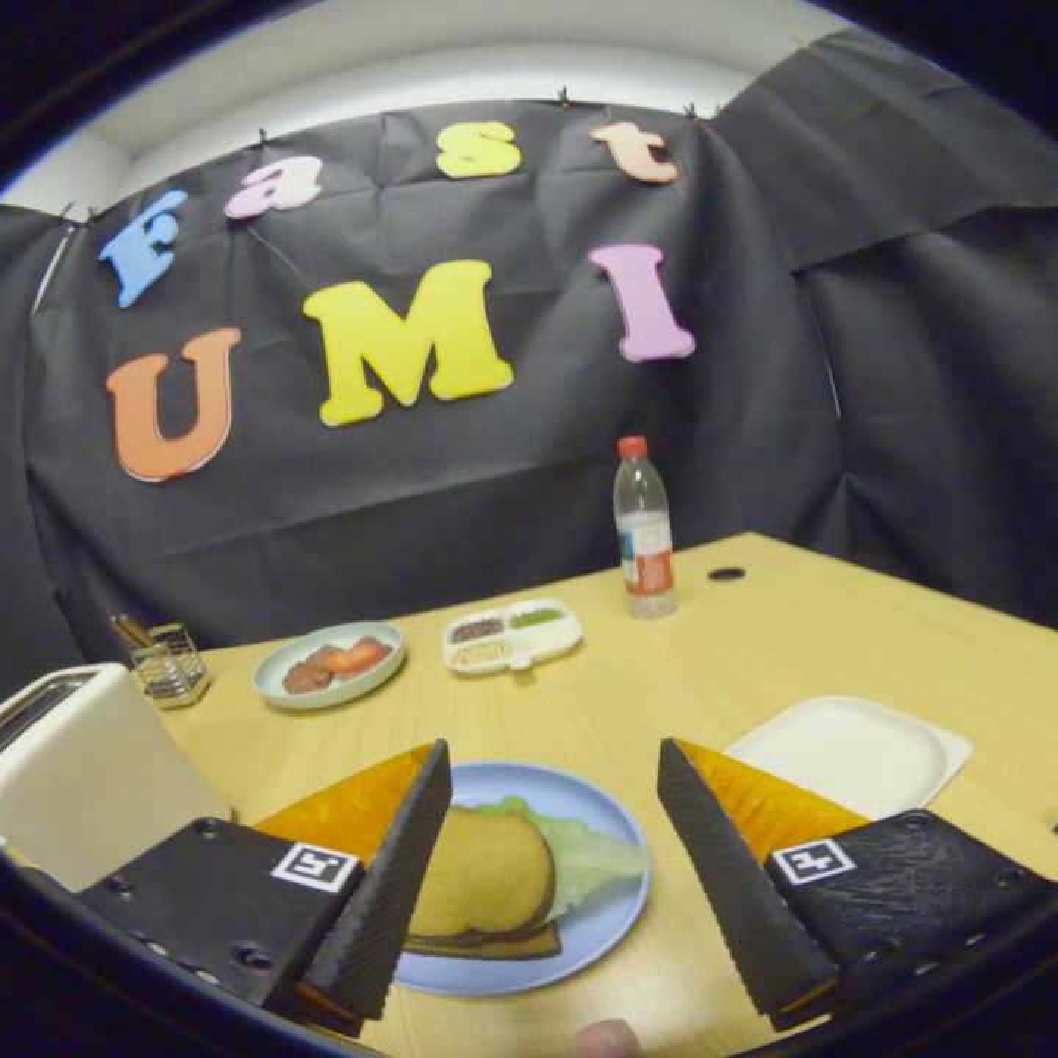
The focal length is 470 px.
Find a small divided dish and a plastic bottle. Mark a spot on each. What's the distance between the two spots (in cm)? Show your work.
Small divided dish: at (512, 637), depth ~ 52.9 cm
Plastic bottle: at (642, 531), depth ~ 52.9 cm
Difference across the image ~ 20.3 cm
Depth difference = 52.9 - 52.9 = 0.0 cm
Straight-line distance = sqrt(difference across the image**2 + depth difference**2) = sqrt(20.3**2 + 0.0**2) = 20.3 cm
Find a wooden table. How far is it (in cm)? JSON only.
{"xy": [907, 634], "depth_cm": 36.4}
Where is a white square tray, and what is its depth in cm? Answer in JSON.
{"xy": [850, 753], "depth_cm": 23.3}
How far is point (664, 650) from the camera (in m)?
0.467
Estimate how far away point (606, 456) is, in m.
0.876
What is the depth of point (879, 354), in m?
0.739
